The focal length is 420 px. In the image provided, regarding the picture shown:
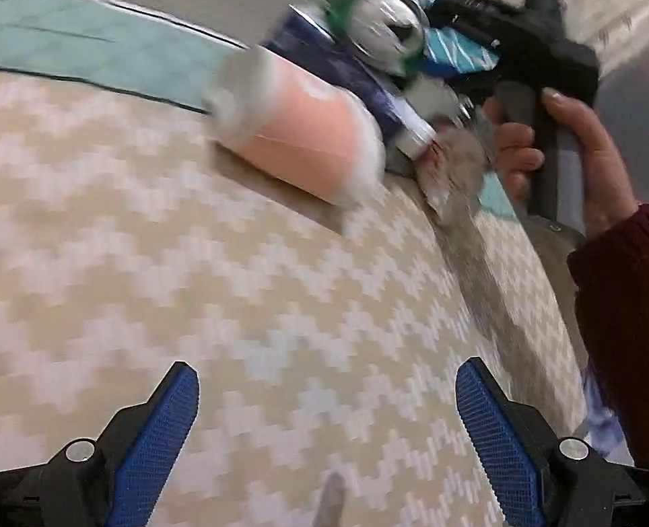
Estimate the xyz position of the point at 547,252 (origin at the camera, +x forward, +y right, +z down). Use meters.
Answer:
(0.666, 0.400, -0.021)

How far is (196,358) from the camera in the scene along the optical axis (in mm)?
144

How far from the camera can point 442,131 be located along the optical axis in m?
0.30

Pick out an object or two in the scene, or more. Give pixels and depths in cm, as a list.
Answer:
- bed [39, 250]: 11.8 cm
- can [386, 21]: 23.7 cm
- peach-and-white cylindrical tube [298, 136]: 18.9 cm
- dark blue wrapper [342, 68]: 25.6 cm

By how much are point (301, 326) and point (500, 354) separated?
0.21 m

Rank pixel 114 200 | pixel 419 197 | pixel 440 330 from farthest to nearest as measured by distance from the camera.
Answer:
pixel 419 197 → pixel 440 330 → pixel 114 200

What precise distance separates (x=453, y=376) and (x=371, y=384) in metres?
0.08

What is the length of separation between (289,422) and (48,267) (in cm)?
10.9

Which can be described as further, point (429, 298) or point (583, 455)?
point (429, 298)

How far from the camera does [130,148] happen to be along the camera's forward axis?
0.530ft

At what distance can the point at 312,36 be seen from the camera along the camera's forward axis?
24.9 cm

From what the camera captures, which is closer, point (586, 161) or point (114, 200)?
point (114, 200)

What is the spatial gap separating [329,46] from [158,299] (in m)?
0.20

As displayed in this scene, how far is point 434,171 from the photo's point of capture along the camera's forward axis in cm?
31.3

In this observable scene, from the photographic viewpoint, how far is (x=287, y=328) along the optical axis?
180 mm

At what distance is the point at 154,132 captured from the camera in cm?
17.4

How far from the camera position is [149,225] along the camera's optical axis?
154 mm

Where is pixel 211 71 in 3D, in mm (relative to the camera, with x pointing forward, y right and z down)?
(224, -68, -116)
